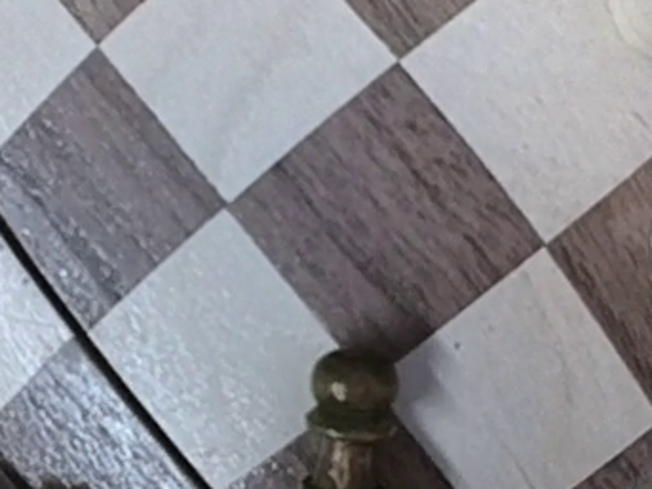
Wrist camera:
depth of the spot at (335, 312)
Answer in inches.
Approx. 3 inches
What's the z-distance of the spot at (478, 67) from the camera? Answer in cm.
Approx. 8 centimeters
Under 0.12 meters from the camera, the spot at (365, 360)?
Yes
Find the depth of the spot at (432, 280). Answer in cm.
Approx. 8 centimeters
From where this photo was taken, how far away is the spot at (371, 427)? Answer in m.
Approx. 0.07 meters
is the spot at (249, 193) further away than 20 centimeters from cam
No
